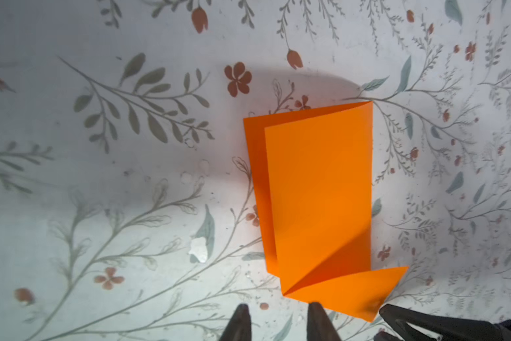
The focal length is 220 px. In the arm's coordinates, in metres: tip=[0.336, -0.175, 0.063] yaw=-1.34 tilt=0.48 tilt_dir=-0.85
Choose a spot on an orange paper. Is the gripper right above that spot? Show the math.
Orange paper: at (309, 148)
Spot straight below the gripper: (239, 248)
Error right in the picture ≈ 0.038 m
Error up in the picture ≈ 0.062 m
Picture right, in the arm's axes = (cos(yaw), sin(yaw)) = (cos(-1.34), sin(-1.34)) = (0.229, -0.973)
Picture up, in the arm's axes = (-sin(yaw), cos(yaw)) = (0.973, 0.229)
Move = error right × picture right + error up × picture up = 0.038 × (0.229, -0.973) + 0.062 × (0.973, 0.229) = (0.069, -0.023) m
Target = tip + move = (0.336, -0.175) + (0.069, -0.023) = (0.405, -0.198) m
Distance to move = √(0.069² + (-0.023)²) = 0.073 m
Lined up (within 0.02 m)? 0.073 ≥ 0.02, so no
